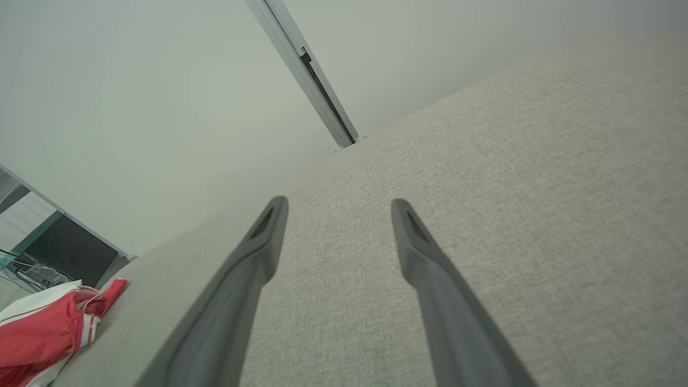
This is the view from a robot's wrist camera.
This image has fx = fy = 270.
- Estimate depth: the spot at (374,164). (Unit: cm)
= 32.5
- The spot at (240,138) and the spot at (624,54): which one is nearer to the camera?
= spot at (624,54)
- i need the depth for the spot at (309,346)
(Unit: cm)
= 18.7
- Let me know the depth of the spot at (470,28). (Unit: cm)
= 55.4
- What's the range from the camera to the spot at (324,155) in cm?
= 74.9
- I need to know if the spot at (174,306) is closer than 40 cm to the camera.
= yes
